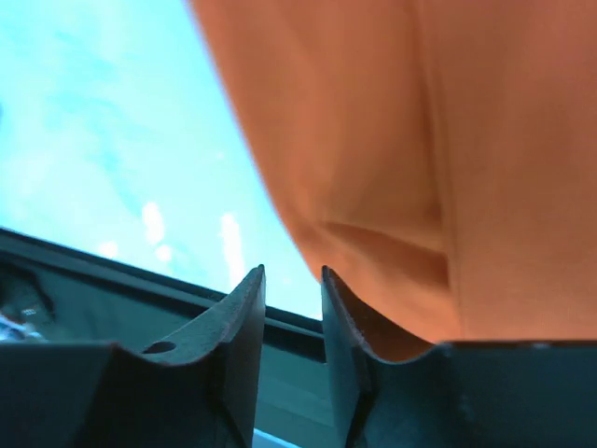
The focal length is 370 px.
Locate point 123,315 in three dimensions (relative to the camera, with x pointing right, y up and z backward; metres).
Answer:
(-0.141, -0.074, -0.294)

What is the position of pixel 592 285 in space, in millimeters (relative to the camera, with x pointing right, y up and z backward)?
(109, -22, -133)

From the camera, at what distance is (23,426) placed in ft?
0.10

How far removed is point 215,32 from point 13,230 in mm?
258

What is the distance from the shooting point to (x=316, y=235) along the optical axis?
0.17m

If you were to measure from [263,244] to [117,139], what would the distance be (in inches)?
3.66

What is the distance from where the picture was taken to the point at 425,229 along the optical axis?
5.80 inches

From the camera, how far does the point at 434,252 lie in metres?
0.15

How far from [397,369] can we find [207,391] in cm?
3.6

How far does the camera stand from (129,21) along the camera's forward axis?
0.482ft

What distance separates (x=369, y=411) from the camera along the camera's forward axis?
65 millimetres

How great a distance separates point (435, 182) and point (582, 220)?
50 millimetres

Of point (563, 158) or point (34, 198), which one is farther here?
point (34, 198)

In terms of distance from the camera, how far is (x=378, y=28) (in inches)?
4.52

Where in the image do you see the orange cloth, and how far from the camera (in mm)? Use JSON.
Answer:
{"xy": [448, 140], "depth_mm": 125}

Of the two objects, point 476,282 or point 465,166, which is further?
point 476,282

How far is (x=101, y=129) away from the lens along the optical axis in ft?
0.61

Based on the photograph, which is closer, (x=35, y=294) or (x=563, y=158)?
(x=563, y=158)
